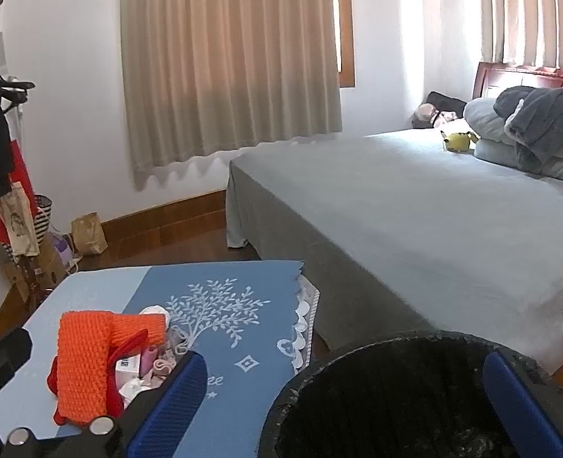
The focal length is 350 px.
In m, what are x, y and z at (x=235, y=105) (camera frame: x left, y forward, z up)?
(0.338, 2.232, 0.836)

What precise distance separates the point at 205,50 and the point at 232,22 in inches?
10.65

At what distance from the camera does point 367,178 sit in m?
1.270

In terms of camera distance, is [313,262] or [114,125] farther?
[114,125]

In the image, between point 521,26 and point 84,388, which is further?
point 521,26

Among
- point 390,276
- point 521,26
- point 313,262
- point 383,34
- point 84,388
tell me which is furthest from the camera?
point 383,34

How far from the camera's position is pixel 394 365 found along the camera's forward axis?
39.4 centimetres

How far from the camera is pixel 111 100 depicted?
197.0 cm

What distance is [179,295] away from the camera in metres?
0.603

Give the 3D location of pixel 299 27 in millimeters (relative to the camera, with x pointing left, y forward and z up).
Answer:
(-64, 2166, 1442)

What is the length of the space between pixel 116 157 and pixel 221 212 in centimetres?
87.9

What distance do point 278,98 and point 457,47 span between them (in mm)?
1761

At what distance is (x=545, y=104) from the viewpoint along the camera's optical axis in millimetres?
1022

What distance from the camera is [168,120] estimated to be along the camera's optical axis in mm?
2112

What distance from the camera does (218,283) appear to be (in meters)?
0.624

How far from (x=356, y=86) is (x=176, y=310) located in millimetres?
2530

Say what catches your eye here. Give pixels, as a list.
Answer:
- orange net [91, 354]

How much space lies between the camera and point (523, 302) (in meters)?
0.500
